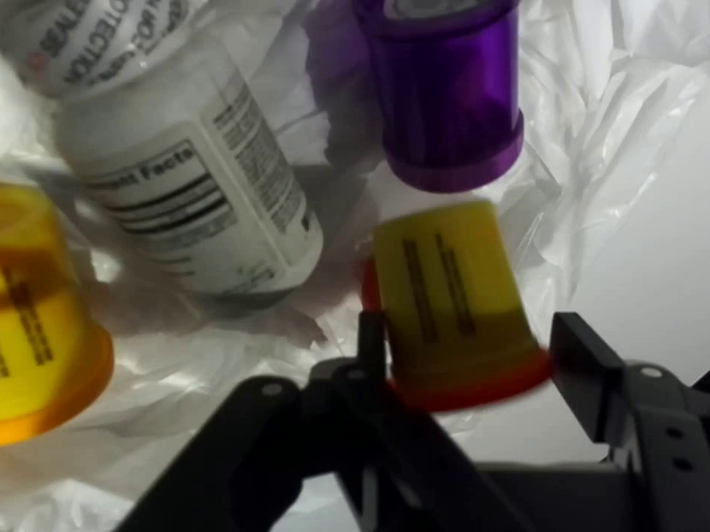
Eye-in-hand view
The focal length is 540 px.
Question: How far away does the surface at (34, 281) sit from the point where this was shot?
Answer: Roughly 14.3 cm.

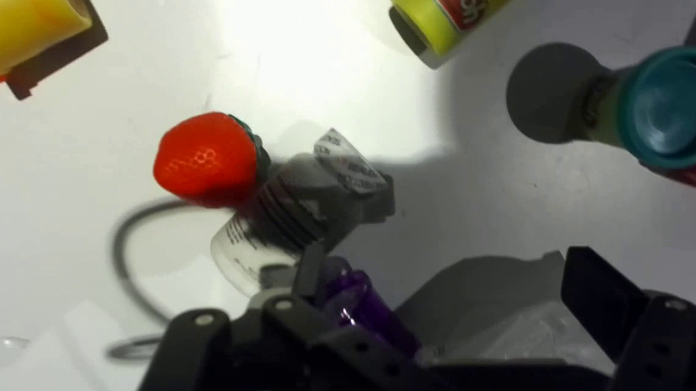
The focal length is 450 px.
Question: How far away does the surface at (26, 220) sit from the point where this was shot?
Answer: Roughly 24.8 cm.

